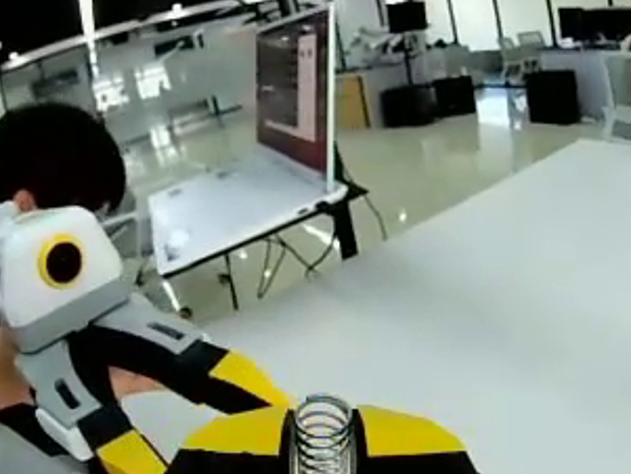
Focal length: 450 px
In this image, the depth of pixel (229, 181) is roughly 0.75 metres.
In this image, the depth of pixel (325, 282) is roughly 0.69 metres.
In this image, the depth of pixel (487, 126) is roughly 4.59 metres.
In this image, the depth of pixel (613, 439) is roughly 0.30 metres.
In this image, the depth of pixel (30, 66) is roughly 4.49 metres.
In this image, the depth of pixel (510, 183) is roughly 0.89 metres.
